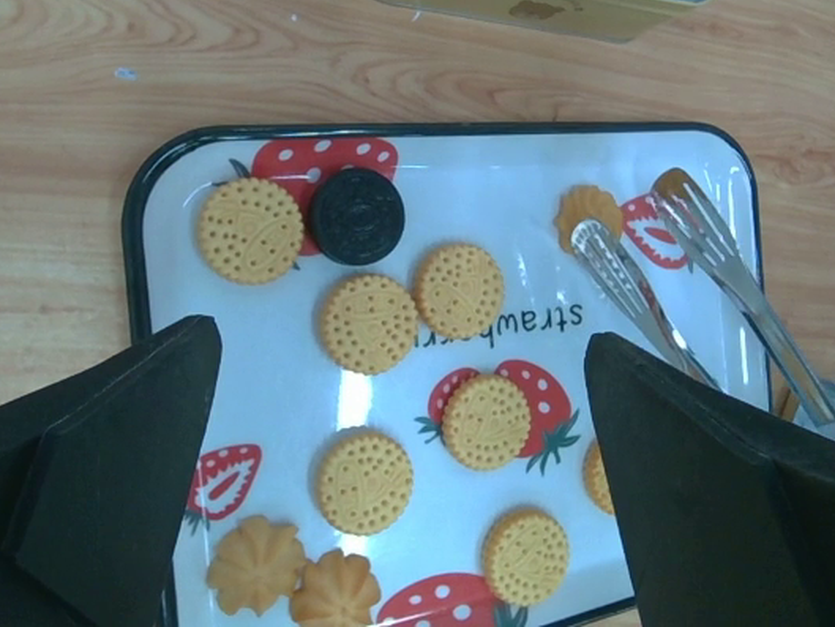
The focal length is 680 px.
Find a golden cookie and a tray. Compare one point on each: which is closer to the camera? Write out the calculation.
Golden cookie: at (258, 564), depth ≈ 30.7 cm
Tray: at (485, 176), depth ≈ 35.7 cm
Compare the depths: 30.7 < 35.7
Answer: golden cookie
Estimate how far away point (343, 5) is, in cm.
33.7
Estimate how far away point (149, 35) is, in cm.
30.4
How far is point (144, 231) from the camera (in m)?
0.289
